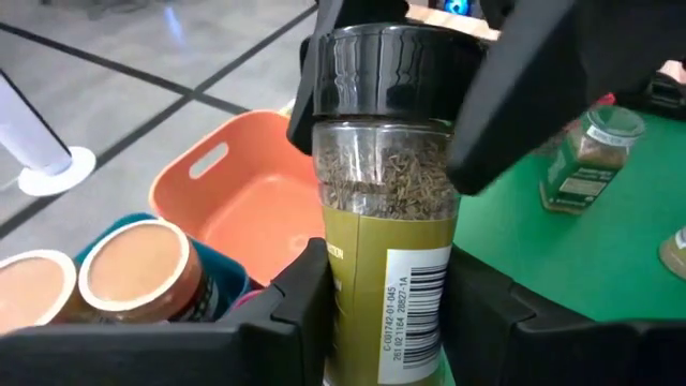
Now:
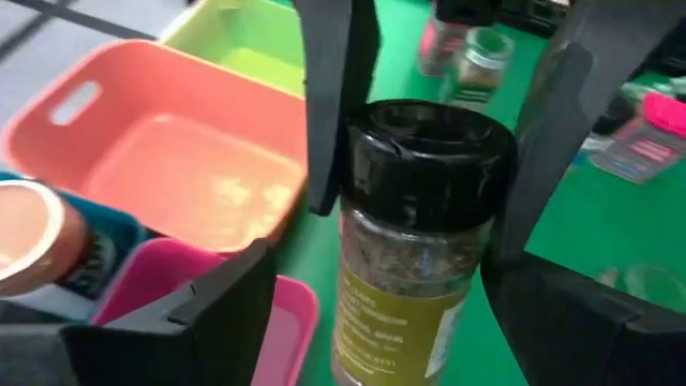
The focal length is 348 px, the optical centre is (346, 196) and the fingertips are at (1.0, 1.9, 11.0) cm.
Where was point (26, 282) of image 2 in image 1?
[146, 316]
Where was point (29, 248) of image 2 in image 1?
[160, 282]
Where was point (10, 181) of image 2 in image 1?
[154, 221]
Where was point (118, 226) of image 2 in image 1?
[225, 274]
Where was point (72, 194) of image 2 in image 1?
[194, 239]
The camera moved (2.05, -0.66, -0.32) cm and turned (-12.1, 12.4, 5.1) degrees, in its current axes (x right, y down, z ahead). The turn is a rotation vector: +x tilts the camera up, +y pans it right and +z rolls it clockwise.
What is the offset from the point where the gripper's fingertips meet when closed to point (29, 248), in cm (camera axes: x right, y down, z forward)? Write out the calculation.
Same point in image 1: (160, 282)
Lens distortion: small
With the camera's turn undone = (160, 282) rotated by (12.1, -12.4, -5.1) degrees = (65, 235)
Disparity in x = 65 - 29 = 36 px
Pixels from centre = 65 - 346 = -281 px
Depth = (focal length * move right - pixels from centre * move ahead) / disparity = (348 * 2.05 - (-281) * (-0.32)) / 36 = (713.4 - 89.92) / 36 = 623.48 / 36 = 17.3 cm
Right of the camera: about -16.0 cm
Down from the camera: about 2.6 cm
Offset = (right, down, depth) - fingertips = (-16.0, 2.6, 17.3) - (1.0, 1.9, 11.0) = (-17.0, 0.7, 6.3) cm
Is that point where the fingertips would close? no
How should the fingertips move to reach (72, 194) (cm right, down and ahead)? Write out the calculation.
Same point in image 1: (194, 239)
Lens distortion: small, but the parallax is too slight for a reliable depth
Depth by eye: about 23.8 cm
Right of the camera: about -19.0 cm
Down from the camera: about -0.1 cm
Offset = (right, down, depth) - fingertips = (-19.0, -0.1, 23.8) - (1.0, 1.9, 11.0) = (-20.0, -2.0, 12.8) cm
Is that point where the fingertips would close? no
